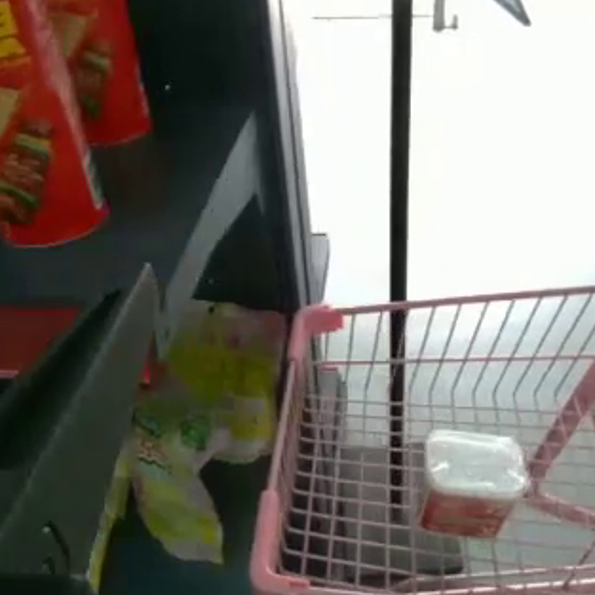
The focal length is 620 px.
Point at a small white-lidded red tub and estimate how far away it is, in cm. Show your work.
Position in the image: (472, 483)
Endpoints: (424, 481), (527, 487)
Size in the image = √((527 - 424)² + (487 - 481)²) = 103 px
Physical size ≈ 8.7 cm
Depth = focal length × physical size / size in the image = 620 × 8.7 / 103 = 52.4 cm
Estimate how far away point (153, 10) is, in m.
0.519
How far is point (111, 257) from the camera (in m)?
0.355
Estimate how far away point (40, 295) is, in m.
0.328
